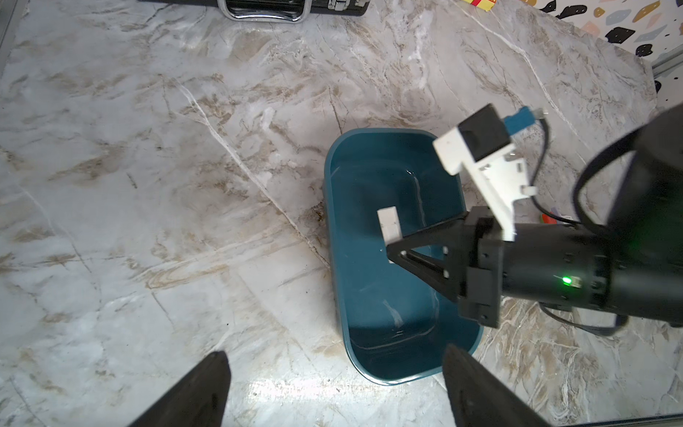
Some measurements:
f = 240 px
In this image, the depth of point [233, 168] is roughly 0.281m.
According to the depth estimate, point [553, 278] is 0.163m from the camera.
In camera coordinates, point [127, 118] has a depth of 0.259m.
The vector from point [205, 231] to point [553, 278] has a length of 0.304m.
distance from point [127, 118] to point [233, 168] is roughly 0.116m
